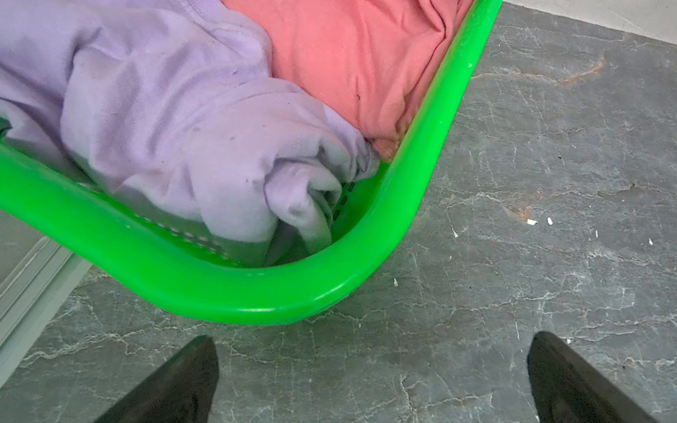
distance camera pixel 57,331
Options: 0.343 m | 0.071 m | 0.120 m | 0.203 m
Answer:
0.203 m
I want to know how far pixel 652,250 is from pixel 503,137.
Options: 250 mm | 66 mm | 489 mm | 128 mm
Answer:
128 mm
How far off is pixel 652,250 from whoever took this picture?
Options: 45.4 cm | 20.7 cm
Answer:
20.7 cm
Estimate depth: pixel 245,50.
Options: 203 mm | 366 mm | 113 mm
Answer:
203 mm
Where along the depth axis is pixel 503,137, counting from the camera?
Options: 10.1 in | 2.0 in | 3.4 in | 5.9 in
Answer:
10.1 in
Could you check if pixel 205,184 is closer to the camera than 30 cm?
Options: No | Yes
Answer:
Yes
